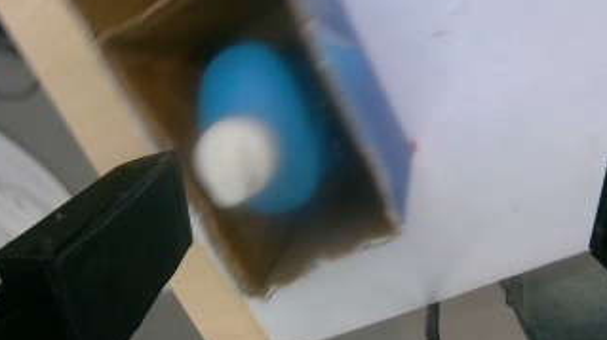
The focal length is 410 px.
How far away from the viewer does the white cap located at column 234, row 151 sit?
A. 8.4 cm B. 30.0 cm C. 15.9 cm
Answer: C
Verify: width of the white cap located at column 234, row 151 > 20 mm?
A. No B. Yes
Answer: B
